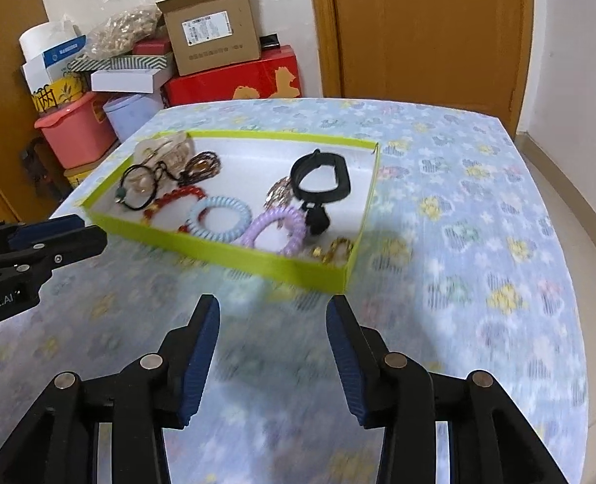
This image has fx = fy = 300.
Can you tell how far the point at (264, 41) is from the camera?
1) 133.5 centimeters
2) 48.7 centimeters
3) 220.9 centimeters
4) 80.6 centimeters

4

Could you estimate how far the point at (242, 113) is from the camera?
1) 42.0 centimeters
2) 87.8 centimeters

1

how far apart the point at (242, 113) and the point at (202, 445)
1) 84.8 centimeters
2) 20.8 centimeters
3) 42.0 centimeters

3

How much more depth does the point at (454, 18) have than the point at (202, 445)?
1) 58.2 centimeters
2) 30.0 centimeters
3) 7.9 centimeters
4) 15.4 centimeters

1

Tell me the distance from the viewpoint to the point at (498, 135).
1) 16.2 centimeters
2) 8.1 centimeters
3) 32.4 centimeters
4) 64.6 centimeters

3

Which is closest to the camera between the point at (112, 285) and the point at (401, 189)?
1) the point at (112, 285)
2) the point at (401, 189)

1

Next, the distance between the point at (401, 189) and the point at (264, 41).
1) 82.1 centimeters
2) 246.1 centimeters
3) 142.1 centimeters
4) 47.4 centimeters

1

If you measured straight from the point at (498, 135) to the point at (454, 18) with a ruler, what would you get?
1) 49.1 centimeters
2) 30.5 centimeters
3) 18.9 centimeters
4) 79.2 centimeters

4

